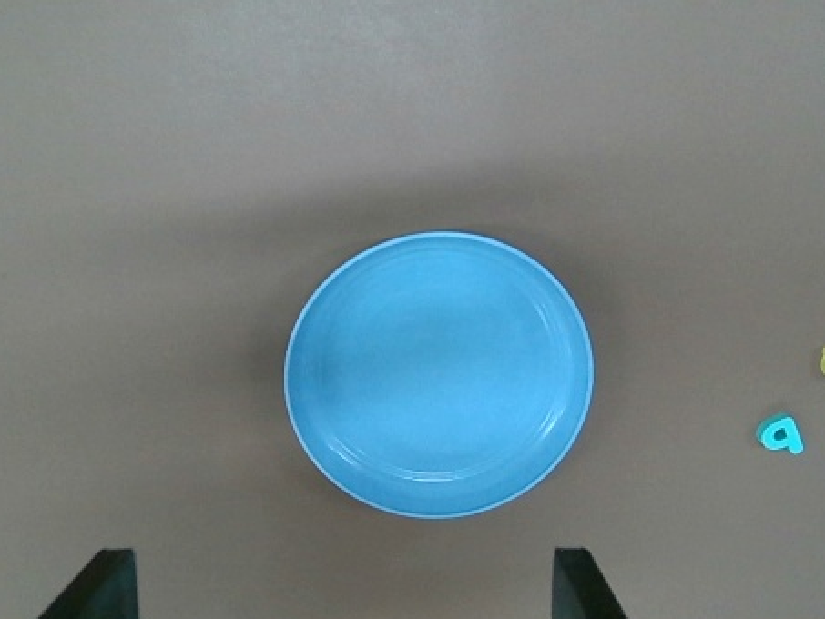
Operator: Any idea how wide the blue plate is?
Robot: 19.5 centimeters
